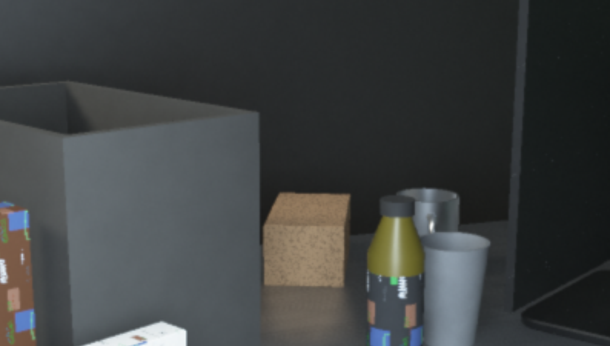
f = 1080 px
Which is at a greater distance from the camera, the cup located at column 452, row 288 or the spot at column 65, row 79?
the spot at column 65, row 79

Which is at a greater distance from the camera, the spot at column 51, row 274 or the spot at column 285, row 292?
the spot at column 285, row 292

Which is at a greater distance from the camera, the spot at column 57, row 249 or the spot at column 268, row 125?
the spot at column 268, row 125

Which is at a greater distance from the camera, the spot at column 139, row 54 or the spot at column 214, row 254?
the spot at column 139, row 54

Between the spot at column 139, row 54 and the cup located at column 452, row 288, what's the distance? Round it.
64 cm

